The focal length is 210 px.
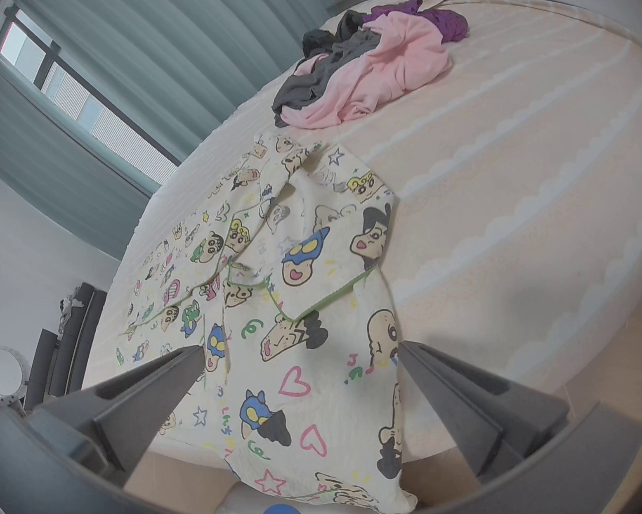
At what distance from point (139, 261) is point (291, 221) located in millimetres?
679

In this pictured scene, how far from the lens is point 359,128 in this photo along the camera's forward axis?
26.8cm

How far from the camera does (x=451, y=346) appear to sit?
0.380ft

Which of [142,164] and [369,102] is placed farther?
[142,164]

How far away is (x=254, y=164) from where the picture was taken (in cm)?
34.7

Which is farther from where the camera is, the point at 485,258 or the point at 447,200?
the point at 447,200

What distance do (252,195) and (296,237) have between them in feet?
0.451

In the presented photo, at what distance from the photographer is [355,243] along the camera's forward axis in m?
0.166

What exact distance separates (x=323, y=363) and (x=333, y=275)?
62 mm

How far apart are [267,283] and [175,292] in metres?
0.234

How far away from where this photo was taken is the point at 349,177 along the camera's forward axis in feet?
0.743

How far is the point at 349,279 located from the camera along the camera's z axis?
156 mm

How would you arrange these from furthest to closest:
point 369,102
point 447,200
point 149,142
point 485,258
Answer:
point 149,142 → point 369,102 → point 447,200 → point 485,258

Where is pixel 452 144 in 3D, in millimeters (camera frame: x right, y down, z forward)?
(131, -105, 177)

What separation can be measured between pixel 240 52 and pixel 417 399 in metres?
1.730

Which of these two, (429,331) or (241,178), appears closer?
(429,331)

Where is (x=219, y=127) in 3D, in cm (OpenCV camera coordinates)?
(-55.5, -72.2, 98.8)

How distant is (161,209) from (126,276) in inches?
13.13

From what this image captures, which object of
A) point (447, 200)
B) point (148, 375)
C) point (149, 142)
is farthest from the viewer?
point (149, 142)

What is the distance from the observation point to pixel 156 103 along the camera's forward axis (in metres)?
1.010

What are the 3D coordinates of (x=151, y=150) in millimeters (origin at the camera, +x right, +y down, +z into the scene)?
(-1364, -853, 1286)

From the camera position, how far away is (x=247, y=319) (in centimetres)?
18.8

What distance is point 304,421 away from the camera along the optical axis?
129 mm
